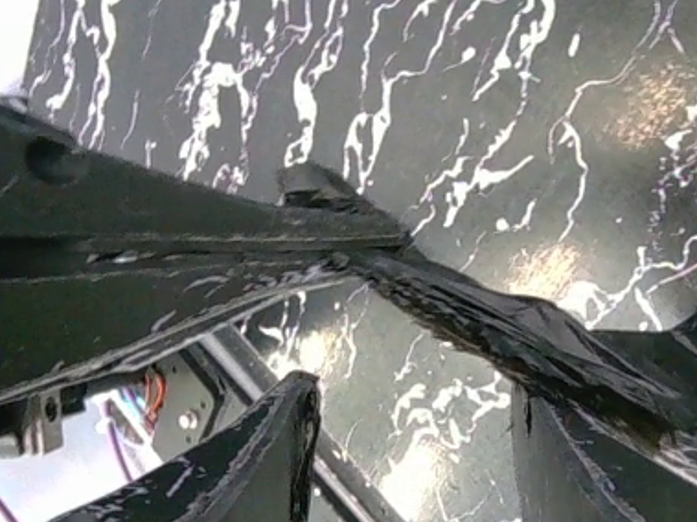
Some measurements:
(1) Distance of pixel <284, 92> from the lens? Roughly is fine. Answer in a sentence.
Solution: Looking through the camera, pixel <284, 92> is about 47 cm away.
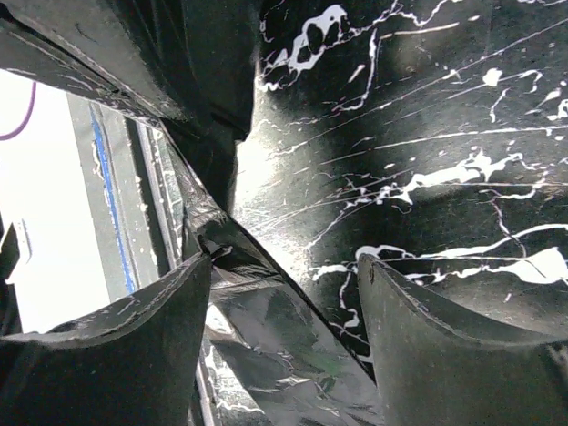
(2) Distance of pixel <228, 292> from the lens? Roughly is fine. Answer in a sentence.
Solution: Looking through the camera, pixel <228, 292> is about 16 cm away.
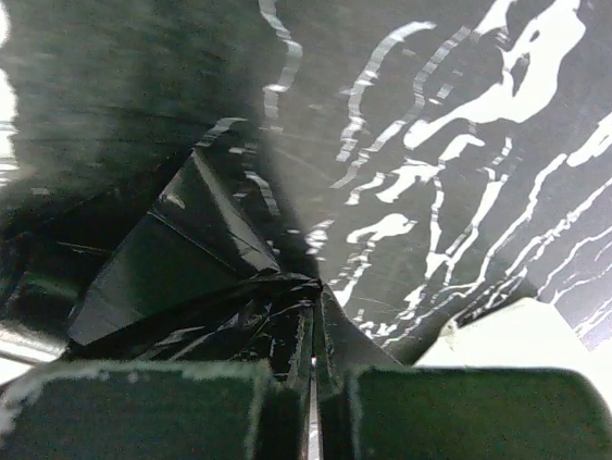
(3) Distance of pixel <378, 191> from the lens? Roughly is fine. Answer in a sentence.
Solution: Looking through the camera, pixel <378, 191> is about 13 cm away.
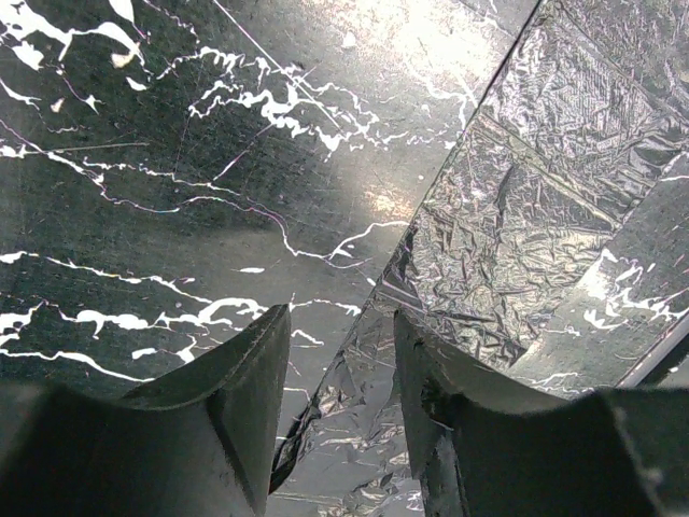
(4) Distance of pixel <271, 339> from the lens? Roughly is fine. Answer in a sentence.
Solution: Looking through the camera, pixel <271, 339> is about 12 cm away.
